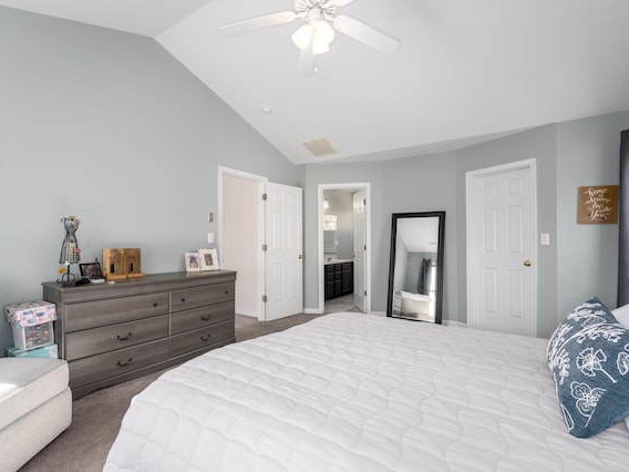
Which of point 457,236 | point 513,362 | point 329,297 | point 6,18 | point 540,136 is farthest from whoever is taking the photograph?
point 329,297

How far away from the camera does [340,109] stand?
3.73m

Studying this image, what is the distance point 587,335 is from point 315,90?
3.28 m

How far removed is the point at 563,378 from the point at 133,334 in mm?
2825

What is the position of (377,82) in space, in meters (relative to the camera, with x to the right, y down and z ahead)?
(0.65, -1.58, 3.24)

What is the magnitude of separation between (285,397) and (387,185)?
13.1 ft

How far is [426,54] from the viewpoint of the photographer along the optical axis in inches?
111

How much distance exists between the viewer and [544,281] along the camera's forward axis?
3307 millimetres

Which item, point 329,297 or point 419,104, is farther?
point 329,297

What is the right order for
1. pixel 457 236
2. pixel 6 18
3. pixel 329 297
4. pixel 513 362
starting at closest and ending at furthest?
pixel 513 362 < pixel 6 18 < pixel 457 236 < pixel 329 297

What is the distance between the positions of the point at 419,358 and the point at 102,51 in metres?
3.61

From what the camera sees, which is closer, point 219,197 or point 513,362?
point 513,362

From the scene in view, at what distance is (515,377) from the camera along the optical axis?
1.26 metres

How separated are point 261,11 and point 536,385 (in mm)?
3259

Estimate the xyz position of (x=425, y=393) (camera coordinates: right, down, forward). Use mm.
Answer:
(401, 567, 1129)

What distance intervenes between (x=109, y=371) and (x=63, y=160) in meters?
1.78

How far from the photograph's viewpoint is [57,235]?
2.60 meters

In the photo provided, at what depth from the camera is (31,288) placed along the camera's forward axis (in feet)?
8.10

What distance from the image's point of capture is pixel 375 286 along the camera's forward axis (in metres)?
4.75

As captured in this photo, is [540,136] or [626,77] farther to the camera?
[540,136]

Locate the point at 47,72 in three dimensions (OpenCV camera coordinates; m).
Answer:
(-2.18, -1.33, 2.56)

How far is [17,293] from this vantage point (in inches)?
94.5

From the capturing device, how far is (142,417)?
3.72 feet
